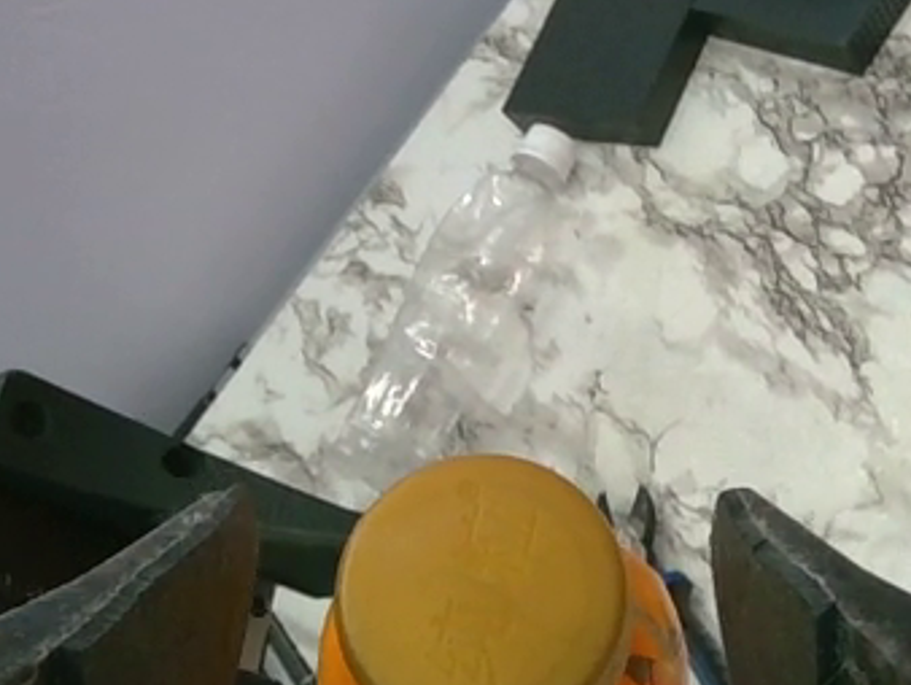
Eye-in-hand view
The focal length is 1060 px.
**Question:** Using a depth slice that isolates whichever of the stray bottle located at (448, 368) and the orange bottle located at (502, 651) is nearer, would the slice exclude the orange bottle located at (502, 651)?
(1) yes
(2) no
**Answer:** (2) no

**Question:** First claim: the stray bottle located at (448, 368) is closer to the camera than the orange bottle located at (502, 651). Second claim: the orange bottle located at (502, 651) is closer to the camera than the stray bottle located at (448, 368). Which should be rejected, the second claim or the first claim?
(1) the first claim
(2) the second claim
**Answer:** (1) the first claim

